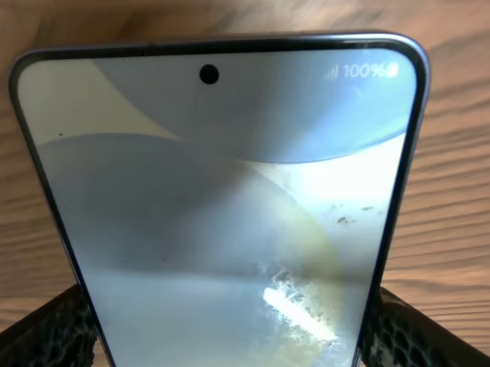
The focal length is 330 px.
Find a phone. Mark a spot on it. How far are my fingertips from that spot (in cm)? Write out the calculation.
Where the fingertips would meet: pixel (231, 301), depth ≈ 9.5 cm
Phone: pixel (221, 147), depth ≈ 6.5 cm
Forward = object depth - fingertip depth = 6.5 - 9.5 = -3.0 cm
Right of the fingertips ≈ -0.2 cm
Down from the fingertips ≈ -4.1 cm
Distance = sqrt(forward^2 + right^2 + down^2) = sqrt((-3.0)^2 + (-0.2)^2 + (-4.1)^2) = 5.1 cm
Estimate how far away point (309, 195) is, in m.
0.07
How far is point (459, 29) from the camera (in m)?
0.12
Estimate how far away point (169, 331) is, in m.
0.09
